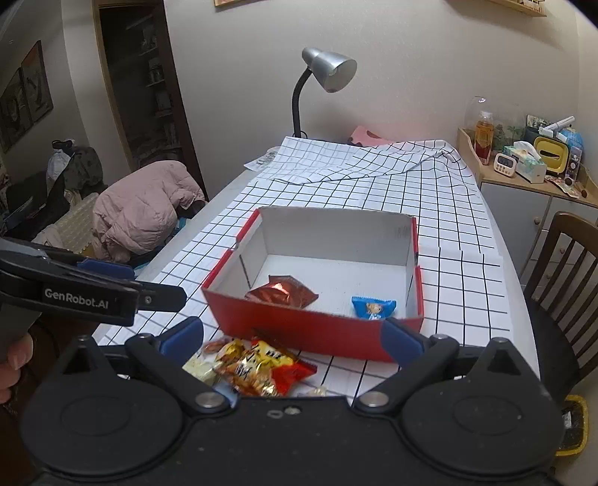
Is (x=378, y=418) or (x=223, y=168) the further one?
(x=223, y=168)

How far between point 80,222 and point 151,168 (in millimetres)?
923

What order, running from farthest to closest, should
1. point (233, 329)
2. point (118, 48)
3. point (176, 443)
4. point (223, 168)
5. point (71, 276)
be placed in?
point (118, 48) > point (223, 168) > point (233, 329) > point (71, 276) > point (176, 443)

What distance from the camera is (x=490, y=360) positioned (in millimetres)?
66

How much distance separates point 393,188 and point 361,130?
442 mm

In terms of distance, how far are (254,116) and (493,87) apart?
3.420ft

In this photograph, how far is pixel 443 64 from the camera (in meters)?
0.76

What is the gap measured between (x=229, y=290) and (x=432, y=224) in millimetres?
464

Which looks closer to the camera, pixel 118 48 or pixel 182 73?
pixel 182 73

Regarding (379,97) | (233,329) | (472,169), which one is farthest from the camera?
(379,97)

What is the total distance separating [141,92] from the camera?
270.0 centimetres

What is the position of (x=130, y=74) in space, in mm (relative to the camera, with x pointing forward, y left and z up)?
(2455, 2007, 2206)

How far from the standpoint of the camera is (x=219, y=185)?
4.805ft

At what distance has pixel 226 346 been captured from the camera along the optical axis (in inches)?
14.36

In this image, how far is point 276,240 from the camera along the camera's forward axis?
0.54 m

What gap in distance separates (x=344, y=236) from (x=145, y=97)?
3.62 meters

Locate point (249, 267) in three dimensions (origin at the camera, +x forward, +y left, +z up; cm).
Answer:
(48.7, 7.9, -2.4)

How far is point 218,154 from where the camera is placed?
4.377ft

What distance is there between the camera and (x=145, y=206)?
1.03 meters

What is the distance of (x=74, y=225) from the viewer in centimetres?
145.7

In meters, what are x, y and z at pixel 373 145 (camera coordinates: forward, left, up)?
(1.003, -0.309, 0.424)

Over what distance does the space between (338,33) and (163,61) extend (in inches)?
89.14

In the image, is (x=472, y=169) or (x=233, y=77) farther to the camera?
(x=233, y=77)
